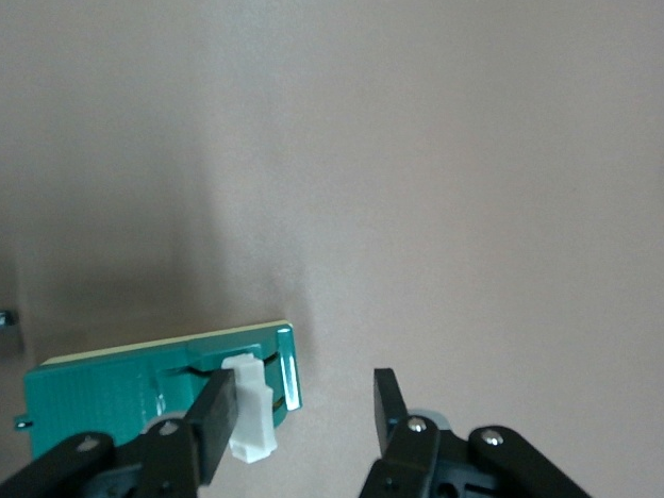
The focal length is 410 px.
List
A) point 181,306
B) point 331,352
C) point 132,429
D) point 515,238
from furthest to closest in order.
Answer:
point 515,238 > point 331,352 > point 181,306 > point 132,429

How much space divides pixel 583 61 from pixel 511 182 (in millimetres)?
118

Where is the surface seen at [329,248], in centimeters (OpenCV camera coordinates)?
(-0.2, 0.0, 24.4)

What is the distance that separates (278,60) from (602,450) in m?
0.344

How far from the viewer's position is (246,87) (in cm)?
23.5

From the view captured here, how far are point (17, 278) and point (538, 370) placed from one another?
0.314 metres

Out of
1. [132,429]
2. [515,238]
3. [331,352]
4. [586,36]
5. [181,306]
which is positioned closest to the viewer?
[132,429]

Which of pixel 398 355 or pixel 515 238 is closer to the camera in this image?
pixel 398 355

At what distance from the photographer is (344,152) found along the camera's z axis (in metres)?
0.249

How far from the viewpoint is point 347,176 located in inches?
9.80

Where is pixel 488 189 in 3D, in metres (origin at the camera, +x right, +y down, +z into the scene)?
(0.106, -0.040, 0.276)

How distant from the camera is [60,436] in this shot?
175 mm

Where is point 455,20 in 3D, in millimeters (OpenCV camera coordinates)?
(84, -155, 277)

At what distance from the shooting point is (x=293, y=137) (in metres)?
0.241

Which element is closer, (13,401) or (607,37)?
(13,401)

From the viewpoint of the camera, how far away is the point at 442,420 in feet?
0.823

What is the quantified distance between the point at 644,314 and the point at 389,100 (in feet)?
0.822

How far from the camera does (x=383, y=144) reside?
25.7 centimetres

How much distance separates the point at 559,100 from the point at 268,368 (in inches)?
10.86

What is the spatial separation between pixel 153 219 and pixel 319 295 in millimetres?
100

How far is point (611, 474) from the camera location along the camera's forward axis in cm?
29.2

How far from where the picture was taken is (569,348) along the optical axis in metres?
0.288
